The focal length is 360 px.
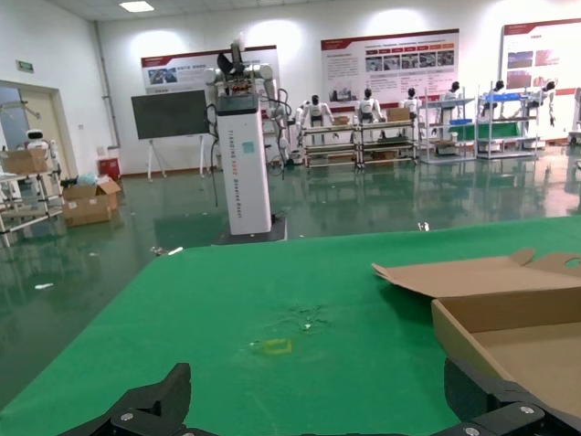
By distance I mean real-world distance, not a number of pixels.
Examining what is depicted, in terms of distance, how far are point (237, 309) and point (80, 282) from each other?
2.633 m

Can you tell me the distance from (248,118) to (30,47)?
4641 mm

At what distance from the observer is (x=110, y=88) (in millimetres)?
6674

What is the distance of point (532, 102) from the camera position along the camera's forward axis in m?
5.735

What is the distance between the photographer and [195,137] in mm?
6621

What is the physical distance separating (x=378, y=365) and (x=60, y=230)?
4.475 metres

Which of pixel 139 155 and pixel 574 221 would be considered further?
pixel 139 155

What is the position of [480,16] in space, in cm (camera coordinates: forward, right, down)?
(614.0, 328.8, -348.6)

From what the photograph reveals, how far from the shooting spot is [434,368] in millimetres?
440

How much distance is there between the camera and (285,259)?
80.7 centimetres

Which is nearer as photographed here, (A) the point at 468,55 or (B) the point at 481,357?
(B) the point at 481,357

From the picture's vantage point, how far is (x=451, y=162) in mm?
5496

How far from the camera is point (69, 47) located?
592.4 centimetres

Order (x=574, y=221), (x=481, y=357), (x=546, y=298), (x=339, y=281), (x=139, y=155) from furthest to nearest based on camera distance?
(x=139, y=155) > (x=574, y=221) > (x=339, y=281) > (x=546, y=298) > (x=481, y=357)

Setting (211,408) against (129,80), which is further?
(129,80)

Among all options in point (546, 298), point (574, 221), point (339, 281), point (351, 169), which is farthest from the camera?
point (351, 169)

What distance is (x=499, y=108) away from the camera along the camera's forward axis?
18.914 feet

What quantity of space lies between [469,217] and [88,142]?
244.25 inches

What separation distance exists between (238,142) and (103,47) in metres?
5.388

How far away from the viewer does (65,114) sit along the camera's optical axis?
5.834m

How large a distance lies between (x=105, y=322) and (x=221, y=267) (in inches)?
9.96

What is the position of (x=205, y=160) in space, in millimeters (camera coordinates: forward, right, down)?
(6665, -1573, -1072)

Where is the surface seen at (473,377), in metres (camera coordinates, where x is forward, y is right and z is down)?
(0.147, 0.075, 0.065)
